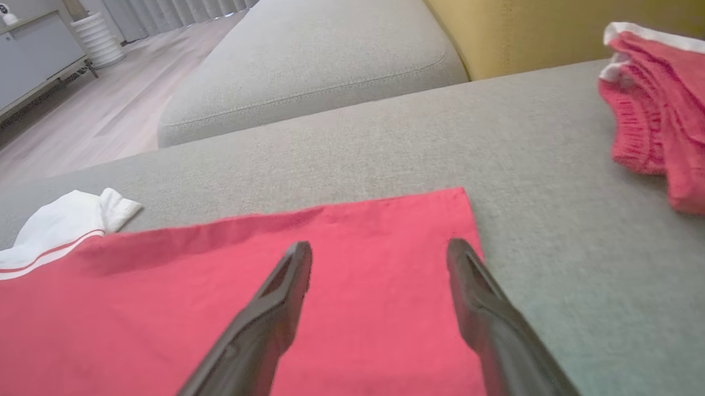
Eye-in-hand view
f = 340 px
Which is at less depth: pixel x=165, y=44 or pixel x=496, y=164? pixel x=496, y=164
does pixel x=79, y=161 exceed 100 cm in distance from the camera yes
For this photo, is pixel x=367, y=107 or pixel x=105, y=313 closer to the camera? pixel x=105, y=313
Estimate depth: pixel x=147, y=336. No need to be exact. 19 cm
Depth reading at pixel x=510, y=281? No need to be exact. 17 cm
